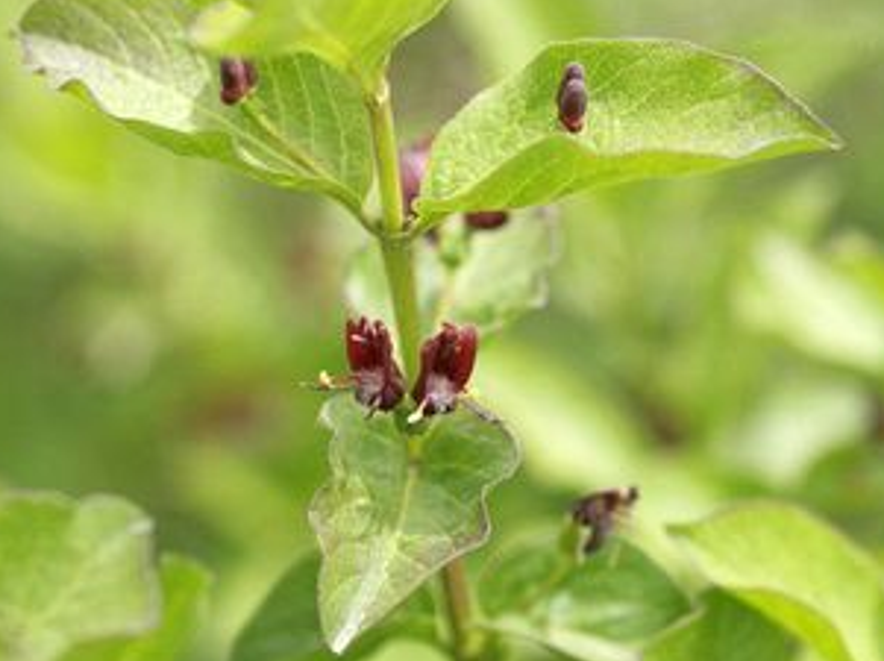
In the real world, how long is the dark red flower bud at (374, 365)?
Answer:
roughly 1.1 cm
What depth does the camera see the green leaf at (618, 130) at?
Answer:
roughly 36.3 cm
